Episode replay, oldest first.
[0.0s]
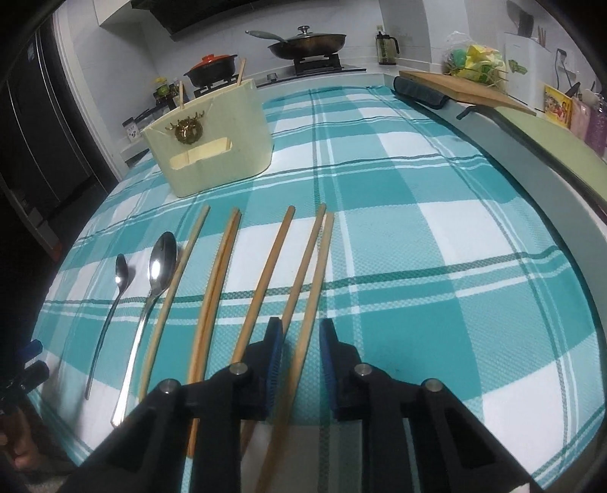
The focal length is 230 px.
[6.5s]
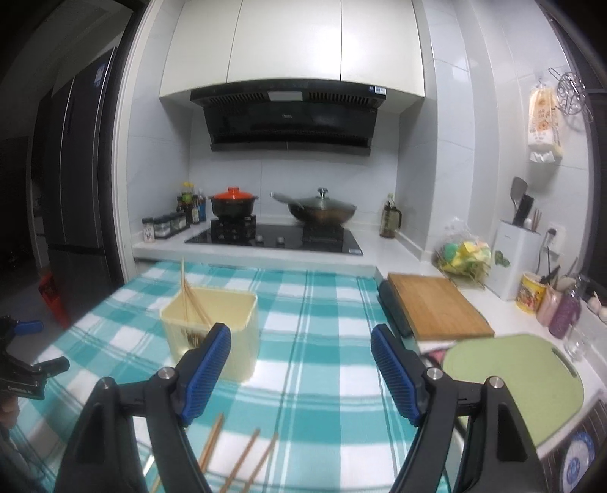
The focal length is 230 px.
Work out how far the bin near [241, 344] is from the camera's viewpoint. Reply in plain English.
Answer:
That's 34.4 centimeters.
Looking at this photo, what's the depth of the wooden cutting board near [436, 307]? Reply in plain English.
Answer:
Looks like 48.6 centimeters.
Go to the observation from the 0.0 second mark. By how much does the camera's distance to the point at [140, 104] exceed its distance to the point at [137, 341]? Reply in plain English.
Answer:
Approximately 56.1 centimeters.
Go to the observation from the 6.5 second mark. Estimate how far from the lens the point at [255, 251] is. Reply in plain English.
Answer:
About 87.2 centimeters from the camera.
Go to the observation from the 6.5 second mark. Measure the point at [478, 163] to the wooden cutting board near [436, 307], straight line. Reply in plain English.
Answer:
Straight line: 65.9 centimeters.
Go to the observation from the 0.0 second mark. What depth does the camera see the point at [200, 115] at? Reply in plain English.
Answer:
Close to 21.7 centimeters.
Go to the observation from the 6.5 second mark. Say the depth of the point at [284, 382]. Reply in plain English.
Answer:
The depth is 38.2 centimeters.
